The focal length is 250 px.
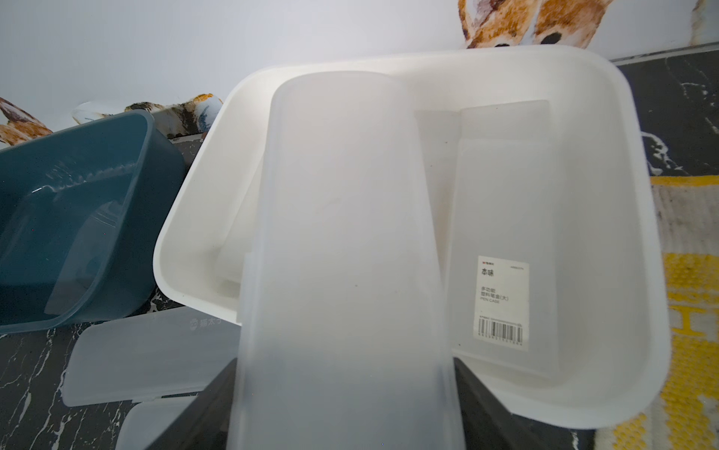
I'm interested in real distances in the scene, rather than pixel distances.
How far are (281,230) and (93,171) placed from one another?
490 millimetres

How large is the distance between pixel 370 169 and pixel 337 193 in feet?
0.056

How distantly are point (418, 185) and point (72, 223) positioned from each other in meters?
0.532

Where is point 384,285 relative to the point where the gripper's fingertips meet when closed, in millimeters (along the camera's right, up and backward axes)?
(11, 33, 11)

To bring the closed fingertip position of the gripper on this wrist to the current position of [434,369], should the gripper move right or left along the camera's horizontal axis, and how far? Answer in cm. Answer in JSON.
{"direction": "right", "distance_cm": 2.5}

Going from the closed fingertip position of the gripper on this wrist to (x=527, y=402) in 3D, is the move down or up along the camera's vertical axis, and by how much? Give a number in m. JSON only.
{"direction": "down", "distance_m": 0.030}

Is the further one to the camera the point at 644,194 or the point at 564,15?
the point at 564,15

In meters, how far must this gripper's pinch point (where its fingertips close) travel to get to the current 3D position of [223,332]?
0.196

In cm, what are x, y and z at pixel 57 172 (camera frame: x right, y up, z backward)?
(-46.1, 8.2, -39.8)

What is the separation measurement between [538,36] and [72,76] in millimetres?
614

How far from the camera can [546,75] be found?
20.0 centimetres

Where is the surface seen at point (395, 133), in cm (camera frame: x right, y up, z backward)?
(2.1, 3.9, -11.2)

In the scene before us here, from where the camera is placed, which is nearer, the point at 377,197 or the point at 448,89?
the point at 377,197

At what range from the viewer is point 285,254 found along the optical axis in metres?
0.090

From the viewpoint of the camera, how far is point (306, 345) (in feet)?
0.253

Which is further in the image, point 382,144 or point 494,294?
point 494,294

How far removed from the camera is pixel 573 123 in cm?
19.4

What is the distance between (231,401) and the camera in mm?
79

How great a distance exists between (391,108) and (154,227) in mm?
288

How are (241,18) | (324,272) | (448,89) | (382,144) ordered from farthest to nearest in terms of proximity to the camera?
(241,18)
(448,89)
(382,144)
(324,272)

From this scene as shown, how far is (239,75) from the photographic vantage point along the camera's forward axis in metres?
0.340

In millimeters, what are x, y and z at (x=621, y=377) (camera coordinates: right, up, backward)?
(138, -70, -126)

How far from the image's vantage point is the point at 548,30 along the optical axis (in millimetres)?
262

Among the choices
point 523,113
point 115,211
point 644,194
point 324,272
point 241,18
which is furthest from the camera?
point 115,211

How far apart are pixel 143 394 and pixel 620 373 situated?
372 mm

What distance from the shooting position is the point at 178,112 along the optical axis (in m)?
0.398

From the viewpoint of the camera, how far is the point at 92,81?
36.9 centimetres
